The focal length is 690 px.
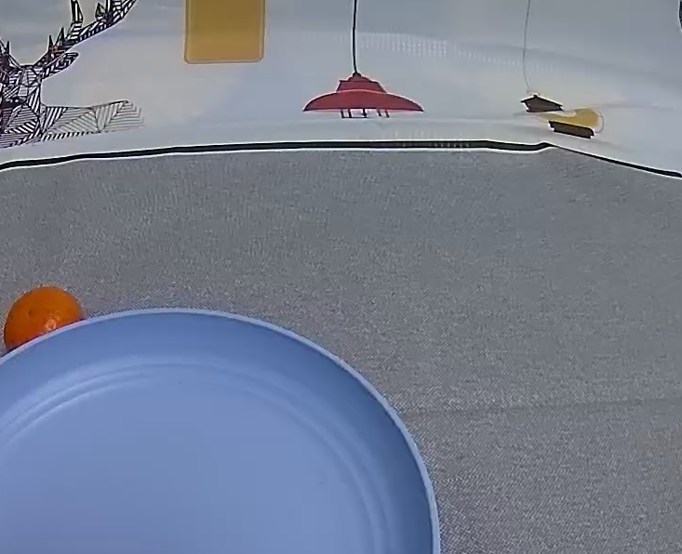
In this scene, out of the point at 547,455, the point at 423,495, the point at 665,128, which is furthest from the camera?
the point at 665,128

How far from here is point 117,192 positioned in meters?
0.389

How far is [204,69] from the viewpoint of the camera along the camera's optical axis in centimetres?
50.5

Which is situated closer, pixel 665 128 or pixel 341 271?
pixel 341 271

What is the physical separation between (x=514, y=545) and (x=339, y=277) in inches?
6.23

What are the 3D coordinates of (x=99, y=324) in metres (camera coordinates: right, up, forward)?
(-0.101, -0.017, 0.278)

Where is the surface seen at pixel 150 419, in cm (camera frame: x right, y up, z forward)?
(-7.7, -5.5, 26.6)

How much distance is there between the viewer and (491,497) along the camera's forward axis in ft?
0.834

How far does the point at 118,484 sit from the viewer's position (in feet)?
0.800

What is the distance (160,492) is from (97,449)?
0.110 feet

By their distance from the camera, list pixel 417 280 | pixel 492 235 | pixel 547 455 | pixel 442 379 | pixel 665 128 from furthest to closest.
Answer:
pixel 665 128
pixel 492 235
pixel 417 280
pixel 442 379
pixel 547 455

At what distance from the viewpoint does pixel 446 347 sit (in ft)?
1.027

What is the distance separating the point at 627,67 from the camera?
0.545 m

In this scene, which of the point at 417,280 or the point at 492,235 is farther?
the point at 492,235

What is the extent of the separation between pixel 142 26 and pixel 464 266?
12.94 inches

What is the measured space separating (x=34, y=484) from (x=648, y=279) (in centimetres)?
32.4

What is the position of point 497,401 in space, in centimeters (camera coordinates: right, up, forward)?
(6.8, -5.3, 29.2)

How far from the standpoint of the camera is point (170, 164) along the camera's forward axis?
414mm

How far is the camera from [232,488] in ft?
0.806

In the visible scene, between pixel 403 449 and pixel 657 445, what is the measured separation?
0.124 meters

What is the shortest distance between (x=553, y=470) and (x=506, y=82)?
1.152 ft

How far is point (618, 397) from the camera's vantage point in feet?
0.974
